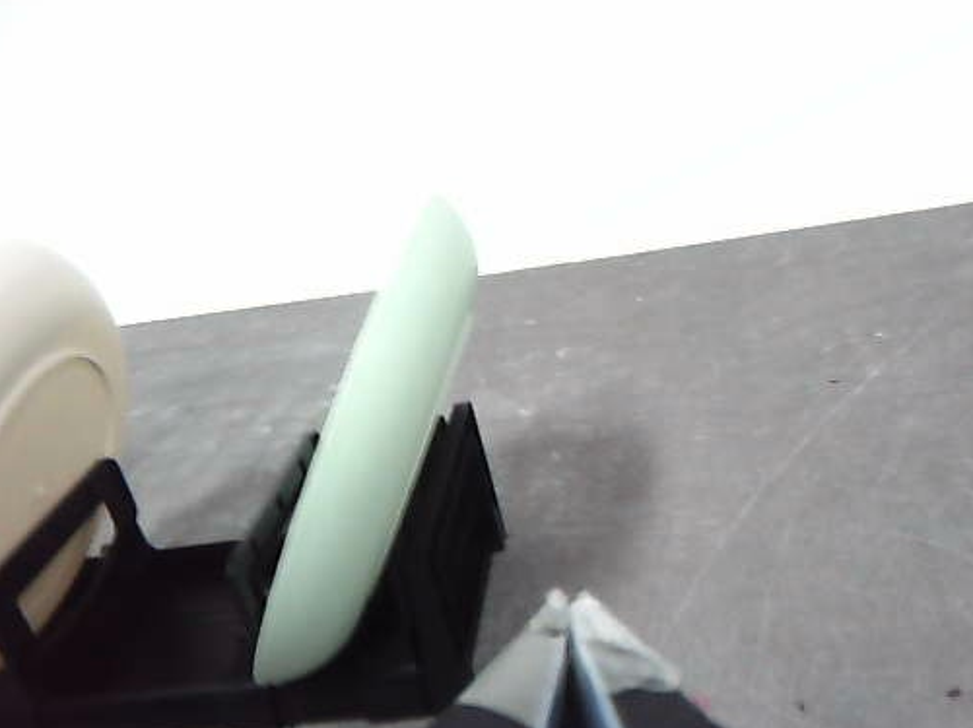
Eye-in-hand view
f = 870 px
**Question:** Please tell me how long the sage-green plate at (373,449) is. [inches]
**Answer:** 6.8

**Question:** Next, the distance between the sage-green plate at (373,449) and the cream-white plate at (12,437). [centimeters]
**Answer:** 16.6

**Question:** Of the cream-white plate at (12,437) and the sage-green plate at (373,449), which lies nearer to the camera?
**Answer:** sage-green plate

